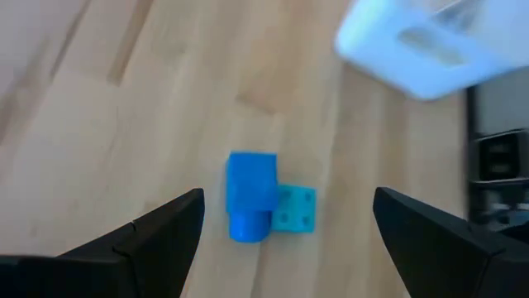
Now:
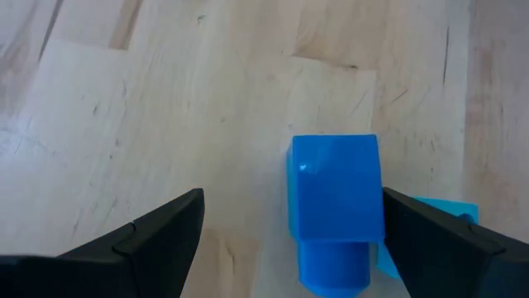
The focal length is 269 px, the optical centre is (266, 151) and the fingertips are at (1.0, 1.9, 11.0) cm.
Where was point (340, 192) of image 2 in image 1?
[255, 185]
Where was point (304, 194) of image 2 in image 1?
[235, 186]
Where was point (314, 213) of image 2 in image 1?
[240, 196]
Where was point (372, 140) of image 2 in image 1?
[273, 158]
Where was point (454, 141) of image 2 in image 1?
[324, 160]
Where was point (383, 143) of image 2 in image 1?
[284, 158]
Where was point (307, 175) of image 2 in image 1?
[238, 176]
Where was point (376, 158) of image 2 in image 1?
[274, 167]
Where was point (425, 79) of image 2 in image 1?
[312, 123]
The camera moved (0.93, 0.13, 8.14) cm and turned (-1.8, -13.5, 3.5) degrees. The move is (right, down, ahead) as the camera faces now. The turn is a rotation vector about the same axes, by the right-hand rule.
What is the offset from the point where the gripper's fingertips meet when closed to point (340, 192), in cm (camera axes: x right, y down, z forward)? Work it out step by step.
Same point in image 1: (255, 185)
Lens distortion: small, but the parallax is too slight for a reliable depth
Depth ≈ 9.5 cm
Right of the camera = (x − centre x) × depth / focal length = (340 − 266) × 9.5 / 269 = 2.6 cm
Down from the camera = (y − centre y) × depth / focal length = (192 − 151) × 9.5 / 269 = 1.4 cm
Offset = (right, down, depth) − fingertips = (2.6, 1.4, 9.5) − (1.0, 1.9, 11.0) = (1.6, -0.5, -1.5) cm
Between the fingers? yes
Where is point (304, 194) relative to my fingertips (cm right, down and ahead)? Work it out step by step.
Same point in image 1: (235, 186)
Lens distortion: small
Without the rotation = (235, 186) rotated by (1.8, 13.5, -3.5) degrees = (301, 177)
Shift in y = 177 − 194 = -17 px
Pixels from centre = 177 − 151 = 26 px
Depth = (focal length × move down − pixels from centre × move ahead) / shift = (269 × 0.13 − 26 × 8.14) / (-17) = (34.97 − 211.64) / (-17) = -176.67 / (-17) = 10.4 cm
Right of the camera = (x − centre x) × depth / focal length = (304 − 266) × 10.4 / 269 = 1.5 cm
Down from the camera = (y − centre y) × depth / focal length = (194 − 151) × 10.4 / 269 = 1.7 cm
Offset = (right, down, depth) − fingertips = (1.5, 1.7, 10.4) − (1.0, 1.9, 11.0) = (0.5, -0.2, -0.6) cm
Between the fingers? yes
